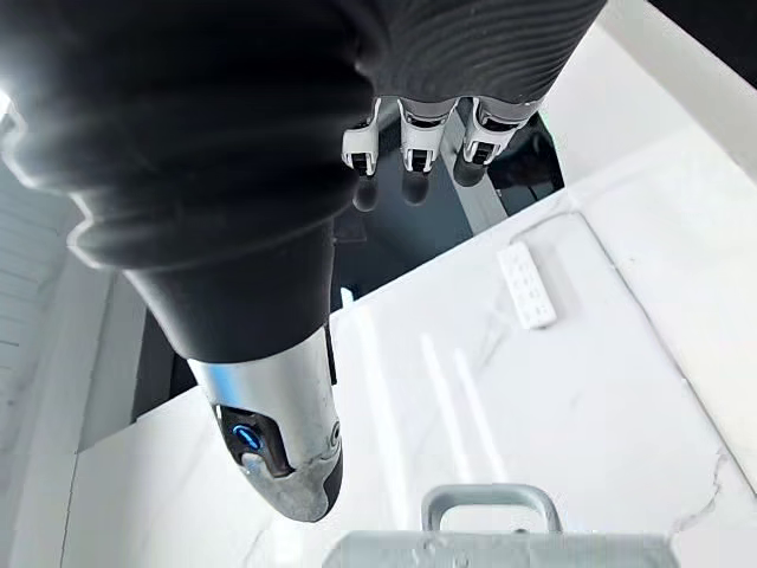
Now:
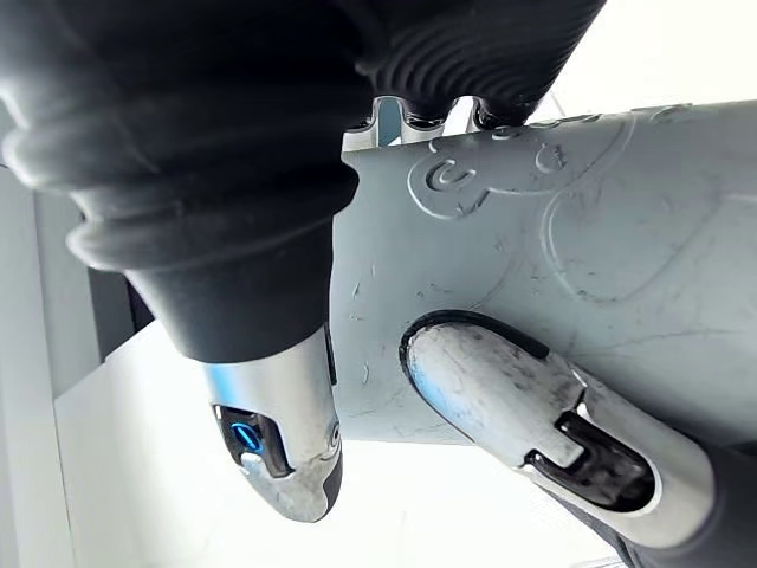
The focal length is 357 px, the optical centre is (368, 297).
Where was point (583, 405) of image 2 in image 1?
out of view
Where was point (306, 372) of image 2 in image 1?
on the gripper
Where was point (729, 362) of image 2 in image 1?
out of view
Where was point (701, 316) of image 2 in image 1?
out of view
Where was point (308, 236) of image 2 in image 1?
on the gripper
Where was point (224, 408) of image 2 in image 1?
on the gripper
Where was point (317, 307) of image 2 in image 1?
on the gripper
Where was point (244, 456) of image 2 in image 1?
on the gripper
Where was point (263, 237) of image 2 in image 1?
on the gripper
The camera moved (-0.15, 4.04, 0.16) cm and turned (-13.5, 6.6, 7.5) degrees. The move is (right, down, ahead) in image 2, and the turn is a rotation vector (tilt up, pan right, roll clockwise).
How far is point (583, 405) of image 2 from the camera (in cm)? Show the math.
Same point in image 1: out of view, so can't triangulate
Depth: about 7.2 cm
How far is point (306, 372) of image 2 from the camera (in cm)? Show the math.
Same point in image 1: it moves with the camera, so can't triangulate
Depth: about 7.0 cm
